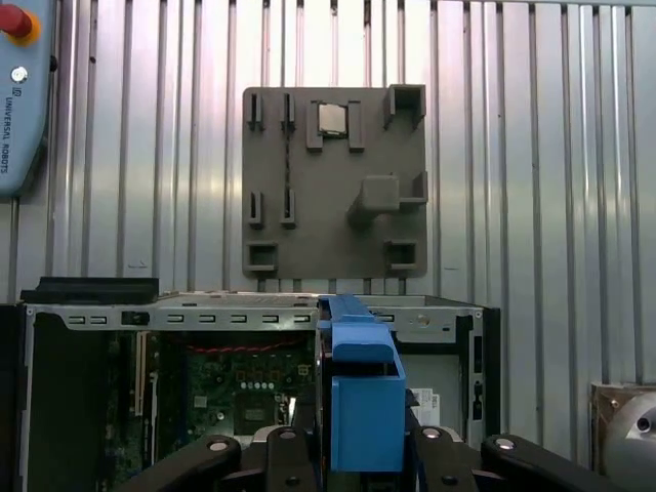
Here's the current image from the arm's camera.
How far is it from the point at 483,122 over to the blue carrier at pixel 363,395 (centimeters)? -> 44.9
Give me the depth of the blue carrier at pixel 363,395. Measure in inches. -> 4.4
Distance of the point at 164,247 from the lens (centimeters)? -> 45.8
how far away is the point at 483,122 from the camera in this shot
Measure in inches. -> 18.8
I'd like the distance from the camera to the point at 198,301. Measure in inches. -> 13.0
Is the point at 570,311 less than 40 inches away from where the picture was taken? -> yes
